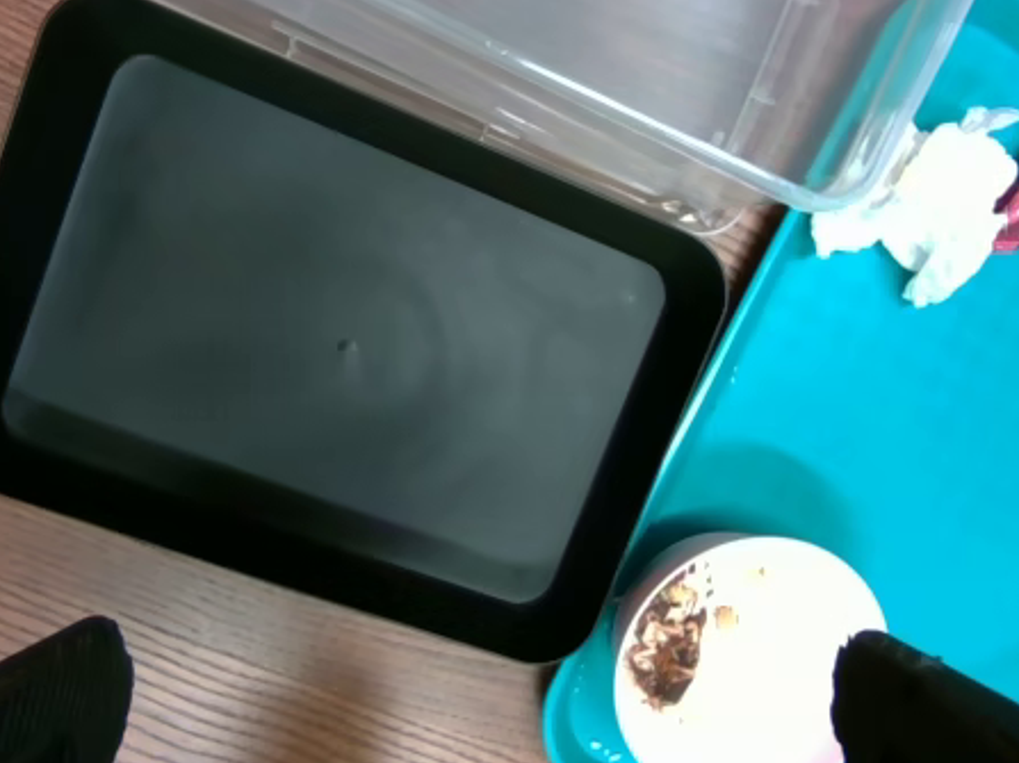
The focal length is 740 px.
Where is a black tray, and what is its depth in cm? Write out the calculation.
Position in the image: (324, 347)
Edges: (246, 572), (402, 112)
Apparent span = sqrt((402 - 246)**2 + (572 - 112)**2) = 486 px
Actual span ~ 20.0 cm
Distance = focal length * actual span / apparent span = 740 * 20.0 / 486 = 30.5 cm
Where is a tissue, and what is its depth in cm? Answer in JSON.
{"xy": [926, 212], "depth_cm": 31.3}
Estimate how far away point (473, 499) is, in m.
0.33
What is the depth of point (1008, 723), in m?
0.07
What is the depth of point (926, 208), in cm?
31.2
